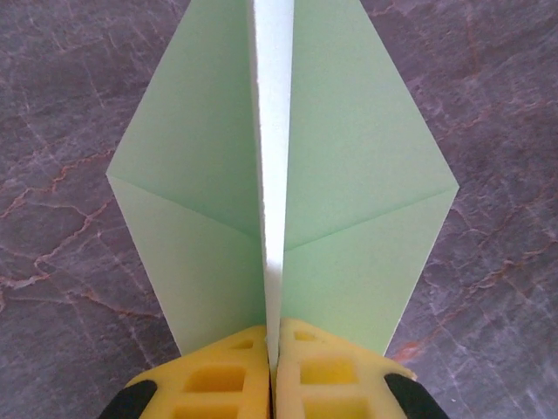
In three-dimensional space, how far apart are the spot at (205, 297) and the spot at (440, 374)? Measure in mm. Approximately 93 millimeters.
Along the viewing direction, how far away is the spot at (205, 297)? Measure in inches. Approximately 3.8 inches.
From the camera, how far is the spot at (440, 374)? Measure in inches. Approximately 4.9 inches.
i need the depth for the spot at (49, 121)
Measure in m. Approximately 0.101 meters.
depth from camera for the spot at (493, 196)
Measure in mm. Approximately 136 millimeters.
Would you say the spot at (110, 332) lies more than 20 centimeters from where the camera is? No.
